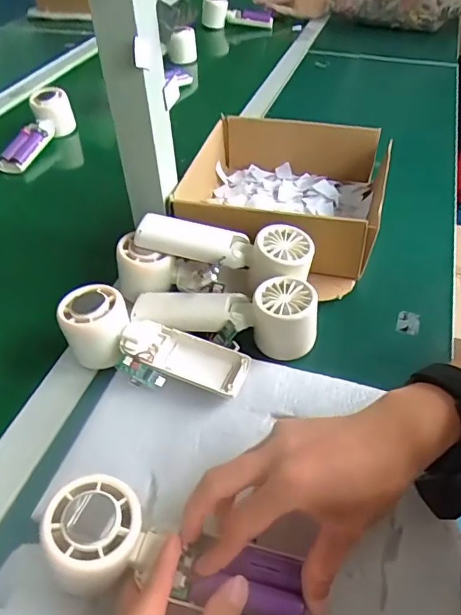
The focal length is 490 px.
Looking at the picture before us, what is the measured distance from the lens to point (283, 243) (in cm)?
44.5

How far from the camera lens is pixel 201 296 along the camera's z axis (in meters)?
0.448

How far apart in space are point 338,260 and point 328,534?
0.279 metres

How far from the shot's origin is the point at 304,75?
1.032 meters

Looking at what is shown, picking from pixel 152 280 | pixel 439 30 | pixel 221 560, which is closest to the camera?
pixel 221 560

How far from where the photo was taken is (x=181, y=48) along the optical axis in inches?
38.56

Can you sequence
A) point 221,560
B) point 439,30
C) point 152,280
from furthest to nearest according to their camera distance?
point 439,30, point 152,280, point 221,560

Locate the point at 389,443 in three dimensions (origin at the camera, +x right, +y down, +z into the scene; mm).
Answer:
(92, 79, 279)

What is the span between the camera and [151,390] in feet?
1.307

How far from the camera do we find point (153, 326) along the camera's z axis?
426 mm

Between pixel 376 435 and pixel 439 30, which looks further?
pixel 439 30

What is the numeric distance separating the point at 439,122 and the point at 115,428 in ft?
3.377

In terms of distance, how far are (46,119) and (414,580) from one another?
2.425ft

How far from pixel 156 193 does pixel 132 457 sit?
262mm

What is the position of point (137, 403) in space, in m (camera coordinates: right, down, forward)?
(-0.075, 0.078, 0.391)

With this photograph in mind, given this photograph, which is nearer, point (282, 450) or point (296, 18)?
point (282, 450)

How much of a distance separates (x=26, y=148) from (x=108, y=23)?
15.24 inches

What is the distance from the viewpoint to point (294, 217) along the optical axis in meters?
0.460

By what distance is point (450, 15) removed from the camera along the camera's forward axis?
1.093m

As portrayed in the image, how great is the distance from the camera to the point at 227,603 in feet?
0.866

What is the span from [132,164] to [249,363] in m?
0.230

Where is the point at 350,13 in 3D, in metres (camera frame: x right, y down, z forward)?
(0.279, -0.681, 1.132)
